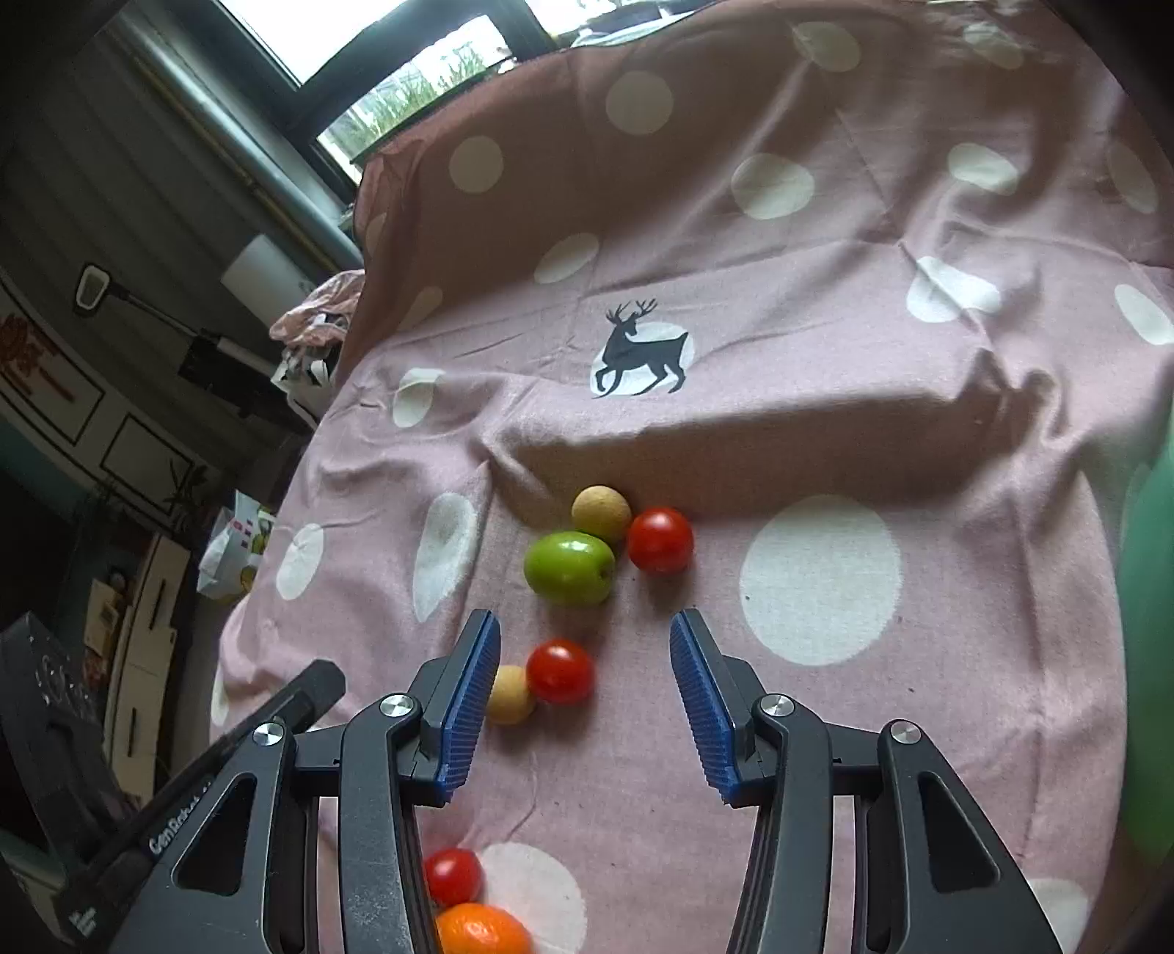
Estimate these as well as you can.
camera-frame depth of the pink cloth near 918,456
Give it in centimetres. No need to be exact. Somewhere near 15 cm.
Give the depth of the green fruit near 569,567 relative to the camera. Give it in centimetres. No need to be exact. Depth: 18 cm.
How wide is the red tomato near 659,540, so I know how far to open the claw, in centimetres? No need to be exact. Maybe 3 cm.
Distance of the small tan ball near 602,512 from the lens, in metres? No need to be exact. 0.20 m from the camera.
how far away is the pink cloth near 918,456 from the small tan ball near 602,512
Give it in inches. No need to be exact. ~6 in
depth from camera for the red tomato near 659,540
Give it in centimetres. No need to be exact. Estimated at 18 cm.
